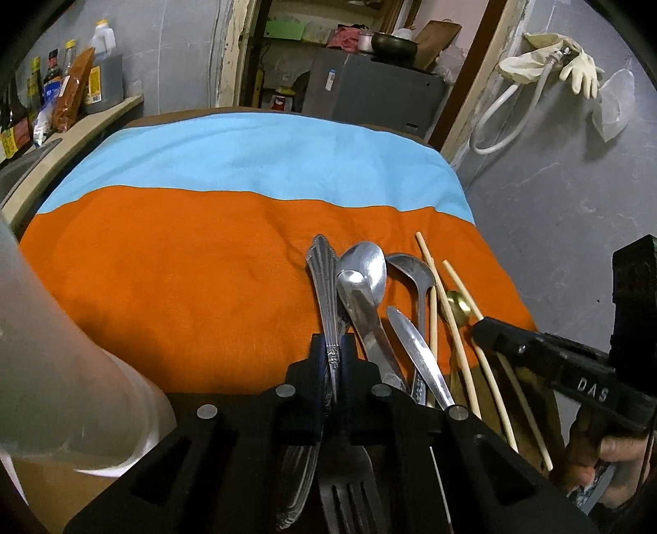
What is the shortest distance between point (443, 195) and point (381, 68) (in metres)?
0.852

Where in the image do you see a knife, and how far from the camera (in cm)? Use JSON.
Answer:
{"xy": [415, 349], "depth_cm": 12.4}

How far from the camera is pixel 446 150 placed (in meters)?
0.723

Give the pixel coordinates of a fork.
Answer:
[349,493]

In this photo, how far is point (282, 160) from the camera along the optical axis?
221 mm

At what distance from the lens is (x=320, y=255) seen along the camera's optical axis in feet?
0.518

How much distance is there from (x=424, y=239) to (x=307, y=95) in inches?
51.54

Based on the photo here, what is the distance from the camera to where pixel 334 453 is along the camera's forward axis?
90 millimetres

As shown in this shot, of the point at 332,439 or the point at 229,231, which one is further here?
the point at 229,231

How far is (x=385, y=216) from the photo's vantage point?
215 millimetres

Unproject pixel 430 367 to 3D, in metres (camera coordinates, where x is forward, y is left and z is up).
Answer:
(0.117, -0.052, -0.047)

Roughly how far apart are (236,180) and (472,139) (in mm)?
656

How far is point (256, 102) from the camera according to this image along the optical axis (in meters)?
1.248

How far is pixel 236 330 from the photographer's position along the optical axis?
12.4 centimetres

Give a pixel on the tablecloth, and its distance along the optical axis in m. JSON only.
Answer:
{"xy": [164, 263], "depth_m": 0.133}

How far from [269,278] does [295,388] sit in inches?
3.18

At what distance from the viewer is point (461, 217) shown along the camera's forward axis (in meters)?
0.262

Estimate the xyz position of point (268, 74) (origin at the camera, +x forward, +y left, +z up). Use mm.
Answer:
(1271, 421, 1379)

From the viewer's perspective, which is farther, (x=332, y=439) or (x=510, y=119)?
(x=510, y=119)

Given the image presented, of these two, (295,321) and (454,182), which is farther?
(454,182)
